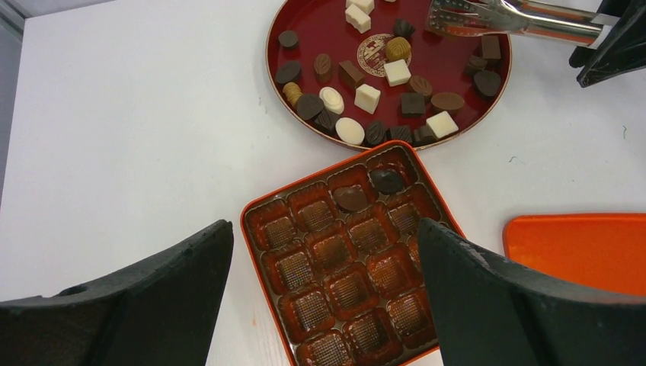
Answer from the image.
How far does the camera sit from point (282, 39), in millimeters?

Maybe 430 millimeters.

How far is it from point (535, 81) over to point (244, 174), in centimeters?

Looks like 37 centimeters.

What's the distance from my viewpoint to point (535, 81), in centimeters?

The camera is 41 centimeters from point (535, 81).

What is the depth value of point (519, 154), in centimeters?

Point (519, 154) sits about 37 centimeters away.

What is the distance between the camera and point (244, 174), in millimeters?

Approximately 386 millimeters.

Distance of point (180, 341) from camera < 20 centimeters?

yep

